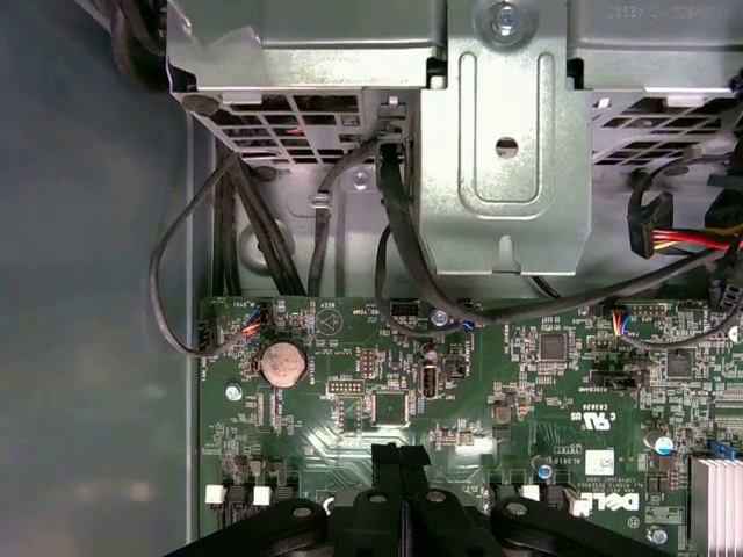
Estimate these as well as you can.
If this photo were turned upside down, which would then appear higher in it: the metal drive cage or the coin battery at pixel (281, 363)?
a. the metal drive cage
b. the coin battery
b.
If this photo were flipped vertically, which side would the metal drive cage be on, right or left?
a. left
b. right
b.
Which side edge of the image is the coin battery at pixel (281, 363) not nearer to than the metal drive cage, left or right?
a. right
b. left
a.
Suppose a depth sensor read the metal drive cage as exactly as far away as the coin battery at pixel (281, 363), and the reading for the coin battery at pixel (281, 363) was accurate. Was the reading for the metal drive cage too low or too high?
a. too high
b. too low
a.
